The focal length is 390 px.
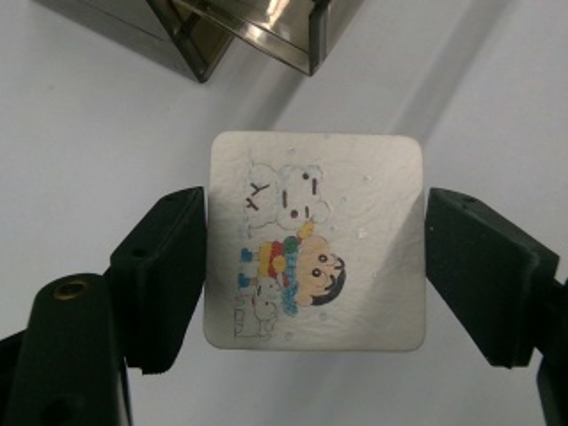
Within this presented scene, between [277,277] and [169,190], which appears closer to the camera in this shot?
[277,277]

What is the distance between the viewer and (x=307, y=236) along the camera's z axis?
3.92 inches

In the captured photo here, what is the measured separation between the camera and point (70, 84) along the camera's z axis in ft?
0.704

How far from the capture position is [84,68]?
0.215 meters

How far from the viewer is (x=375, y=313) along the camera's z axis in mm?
97

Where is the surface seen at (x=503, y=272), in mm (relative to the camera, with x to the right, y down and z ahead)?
(42, 12, 73)

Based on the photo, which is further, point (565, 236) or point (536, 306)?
point (565, 236)

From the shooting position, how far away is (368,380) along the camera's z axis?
16.5cm

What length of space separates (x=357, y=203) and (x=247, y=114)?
4.50 inches

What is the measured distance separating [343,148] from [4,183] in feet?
0.650

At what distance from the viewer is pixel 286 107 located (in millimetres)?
195

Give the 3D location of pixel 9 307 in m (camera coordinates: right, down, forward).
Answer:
(-0.139, 0.048, 0.195)

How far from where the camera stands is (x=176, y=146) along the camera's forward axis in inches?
7.84

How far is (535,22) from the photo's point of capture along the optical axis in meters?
0.181

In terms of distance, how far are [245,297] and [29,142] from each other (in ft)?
0.597

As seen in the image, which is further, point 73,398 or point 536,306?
point 536,306

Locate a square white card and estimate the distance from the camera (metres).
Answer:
(359, 178), 0.101 metres

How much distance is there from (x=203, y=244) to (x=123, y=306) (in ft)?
0.098
